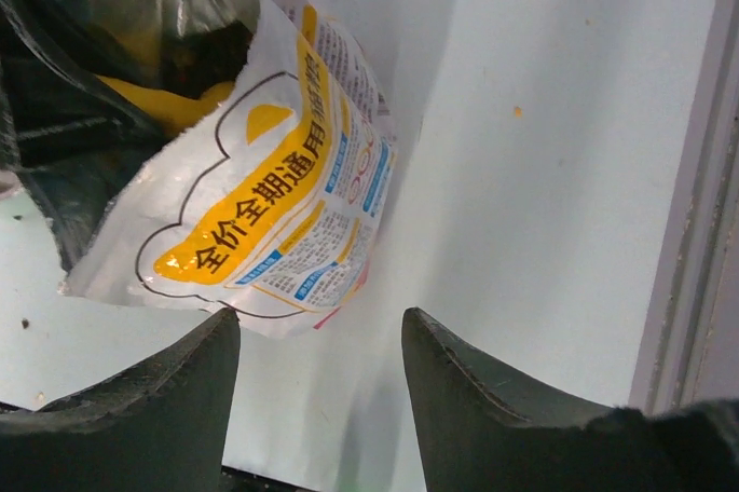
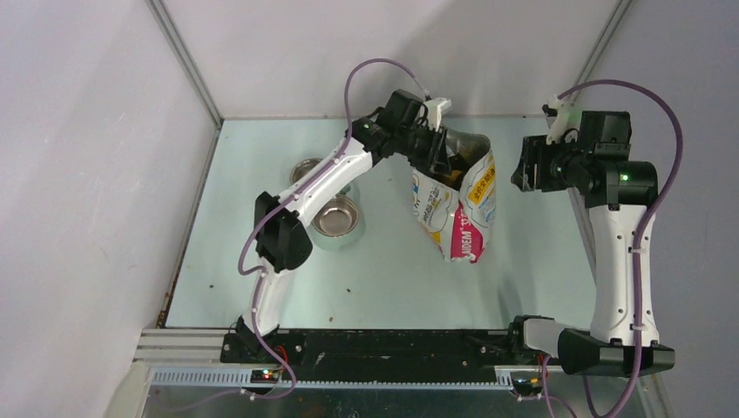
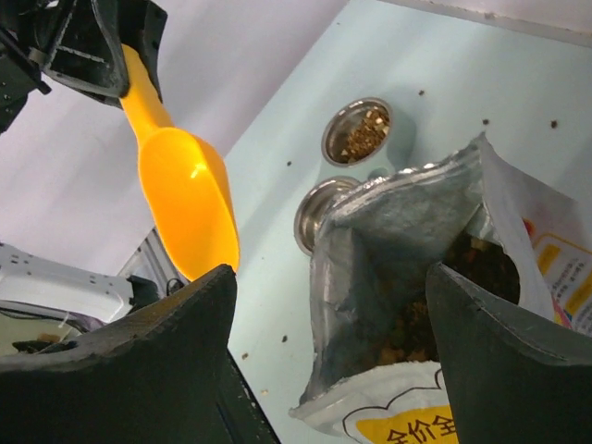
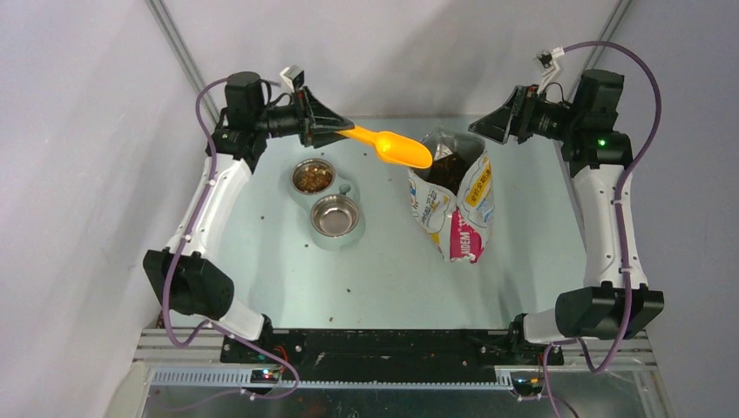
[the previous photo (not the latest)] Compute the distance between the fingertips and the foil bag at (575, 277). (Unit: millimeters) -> 209 mm.
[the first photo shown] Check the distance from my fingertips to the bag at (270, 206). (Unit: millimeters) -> 106 mm.
